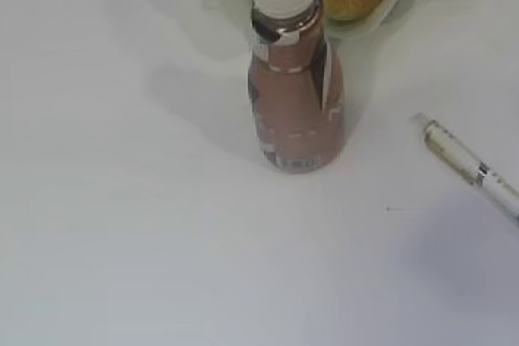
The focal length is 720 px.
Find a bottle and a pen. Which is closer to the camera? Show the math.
Bottle: pixel (296, 82), depth: about 40.1 cm
Pen: pixel (443, 144), depth: about 47.0 cm
Compare the depths: 40.1 < 47.0
Closer to the camera: bottle
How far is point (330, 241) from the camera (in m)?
0.470
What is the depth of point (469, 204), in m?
0.460
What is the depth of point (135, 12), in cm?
56.9
